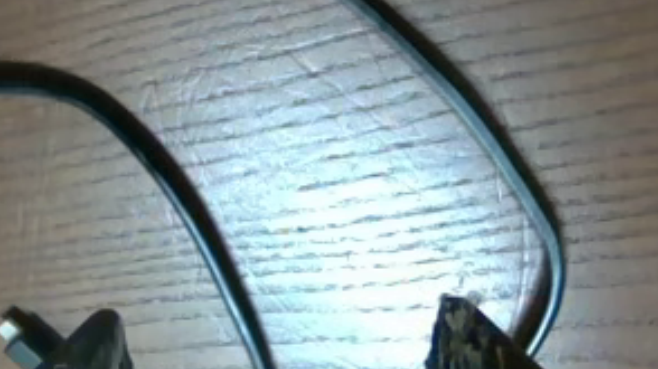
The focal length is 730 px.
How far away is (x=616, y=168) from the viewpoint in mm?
162

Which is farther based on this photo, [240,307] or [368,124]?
[240,307]

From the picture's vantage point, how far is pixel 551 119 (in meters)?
0.158

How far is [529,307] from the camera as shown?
18.0 cm

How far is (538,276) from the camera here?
176 millimetres

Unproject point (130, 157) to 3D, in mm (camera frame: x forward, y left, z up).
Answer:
(171, 48, 6)

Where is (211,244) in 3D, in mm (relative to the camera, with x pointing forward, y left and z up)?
(180, 29, -15)

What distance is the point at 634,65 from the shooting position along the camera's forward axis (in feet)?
0.495

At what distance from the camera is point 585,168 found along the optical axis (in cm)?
16.2

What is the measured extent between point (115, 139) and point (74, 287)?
4.7 centimetres

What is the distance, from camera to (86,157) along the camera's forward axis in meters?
0.172

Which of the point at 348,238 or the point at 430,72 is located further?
the point at 348,238

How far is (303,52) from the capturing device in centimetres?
15.5

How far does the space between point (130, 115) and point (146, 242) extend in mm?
35

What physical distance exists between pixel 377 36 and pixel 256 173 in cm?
4.3

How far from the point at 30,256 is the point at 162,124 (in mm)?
56

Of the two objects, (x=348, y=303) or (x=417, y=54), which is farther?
(x=348, y=303)

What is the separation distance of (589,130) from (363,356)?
3.13 inches

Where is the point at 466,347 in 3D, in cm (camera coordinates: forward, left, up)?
(8.8, -1.6, -1.9)

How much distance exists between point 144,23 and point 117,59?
0.037 feet

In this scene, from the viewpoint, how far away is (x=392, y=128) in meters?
0.162
